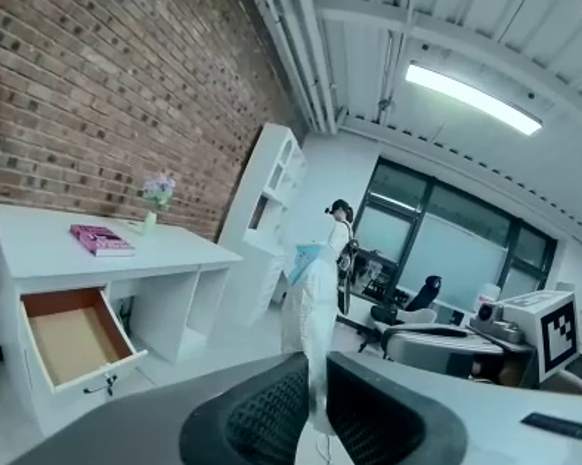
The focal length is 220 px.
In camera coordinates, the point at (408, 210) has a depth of 11.0 feet.
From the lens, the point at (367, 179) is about 10.5 feet away.
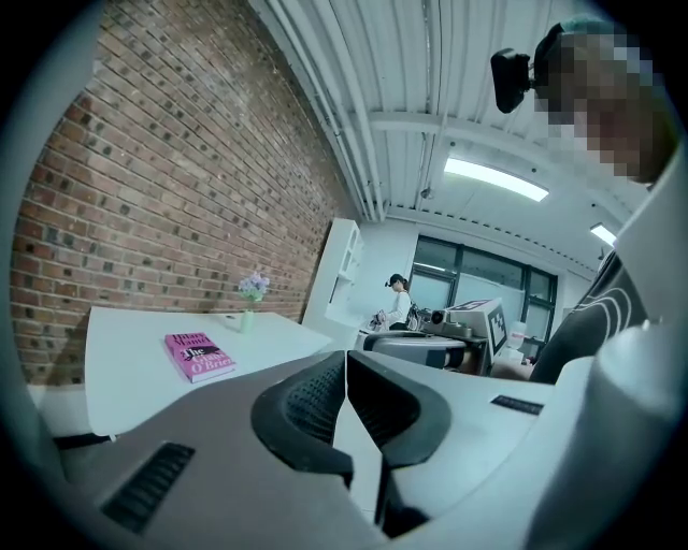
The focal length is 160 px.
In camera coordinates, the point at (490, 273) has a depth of 9.3 feet.
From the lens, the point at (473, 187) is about 6.3 feet away.
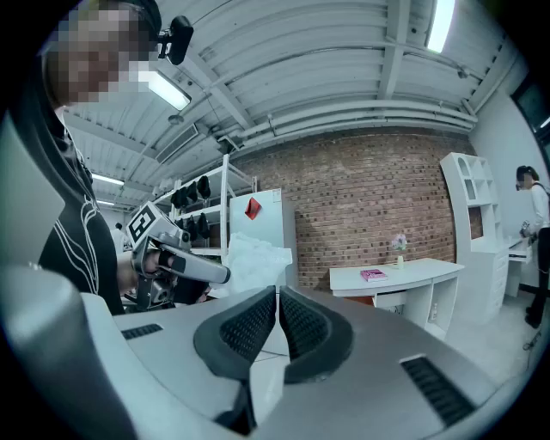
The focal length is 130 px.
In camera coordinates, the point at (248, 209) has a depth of 3.8 feet.
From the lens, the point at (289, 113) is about 5.6 feet away.
